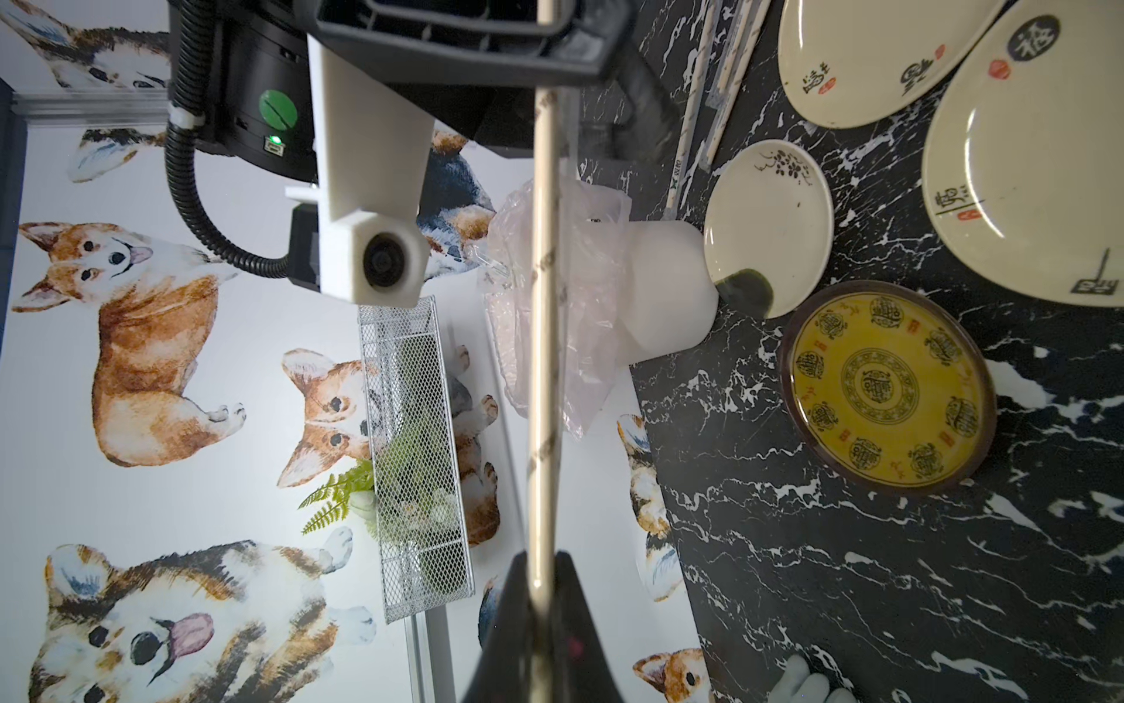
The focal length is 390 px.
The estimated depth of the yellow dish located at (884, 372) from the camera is 29.1 centimetres.
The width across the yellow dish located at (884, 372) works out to 14.2 centimetres.
